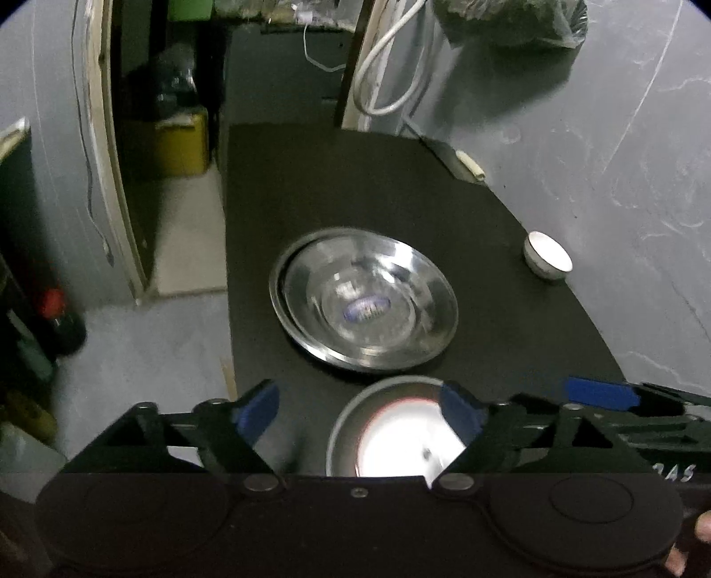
Is the breadth of the steel bowl at 361,299 smaller than 10 inches?
Yep
The steel bowl at 361,299 and the looped white hose at 389,37: which of them is farther from the lens?
The looped white hose
